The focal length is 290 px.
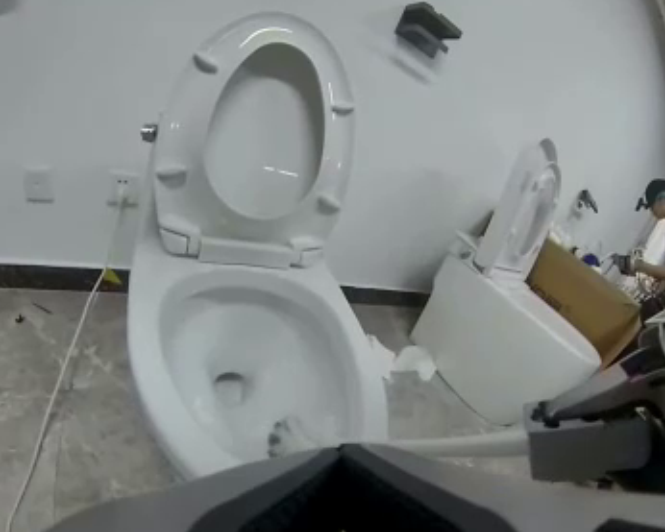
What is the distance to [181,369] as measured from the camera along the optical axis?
0.426m

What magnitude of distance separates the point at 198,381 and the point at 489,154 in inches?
52.29

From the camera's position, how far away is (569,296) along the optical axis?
99.0cm

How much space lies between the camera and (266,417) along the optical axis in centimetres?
47.8

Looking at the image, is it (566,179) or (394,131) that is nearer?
(394,131)

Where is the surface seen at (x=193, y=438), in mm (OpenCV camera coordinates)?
(-127, 155, 217)

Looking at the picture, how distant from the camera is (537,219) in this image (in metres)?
0.980

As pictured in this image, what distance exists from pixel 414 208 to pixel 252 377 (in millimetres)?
894

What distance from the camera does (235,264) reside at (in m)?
0.505

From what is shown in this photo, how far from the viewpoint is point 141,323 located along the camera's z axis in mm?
308

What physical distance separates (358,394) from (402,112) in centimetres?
90.3

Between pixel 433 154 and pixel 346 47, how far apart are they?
1.621 ft

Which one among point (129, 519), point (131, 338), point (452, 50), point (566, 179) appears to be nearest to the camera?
point (129, 519)

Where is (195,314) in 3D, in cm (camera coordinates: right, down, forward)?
(-25.3, 8.4, 49.4)

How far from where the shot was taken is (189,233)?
1.475 feet

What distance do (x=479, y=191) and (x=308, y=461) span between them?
1389 mm

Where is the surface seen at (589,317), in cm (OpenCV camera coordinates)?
(101.6, 17.3, 91.9)

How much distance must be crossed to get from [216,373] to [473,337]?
843mm

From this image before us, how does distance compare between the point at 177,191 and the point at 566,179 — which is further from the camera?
the point at 566,179

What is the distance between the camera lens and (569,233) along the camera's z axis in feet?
5.892

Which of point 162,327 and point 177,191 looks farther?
point 177,191

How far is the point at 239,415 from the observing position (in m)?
0.487

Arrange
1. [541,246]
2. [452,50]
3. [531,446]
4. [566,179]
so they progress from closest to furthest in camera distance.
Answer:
[531,446], [452,50], [541,246], [566,179]
